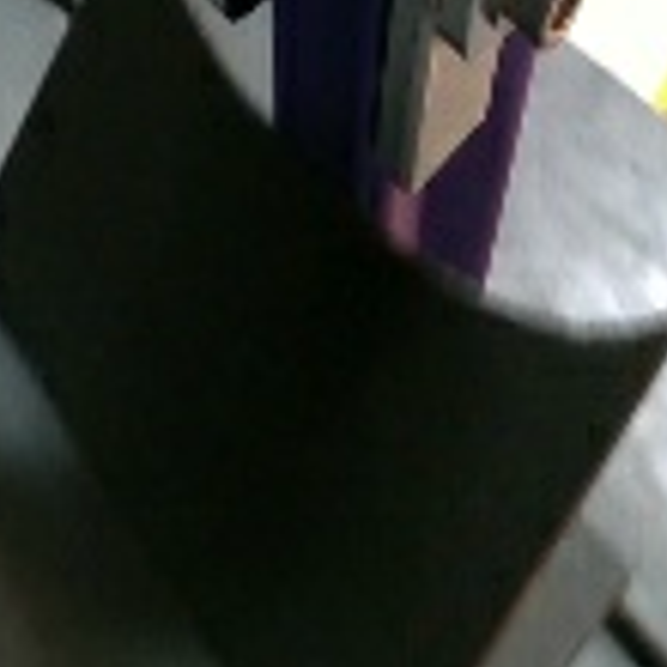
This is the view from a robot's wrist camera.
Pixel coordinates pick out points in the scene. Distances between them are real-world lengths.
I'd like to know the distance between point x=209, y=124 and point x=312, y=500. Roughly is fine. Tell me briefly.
5 cm or so.

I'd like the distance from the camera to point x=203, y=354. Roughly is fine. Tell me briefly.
Around 16 cm.

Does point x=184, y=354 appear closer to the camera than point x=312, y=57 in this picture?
No

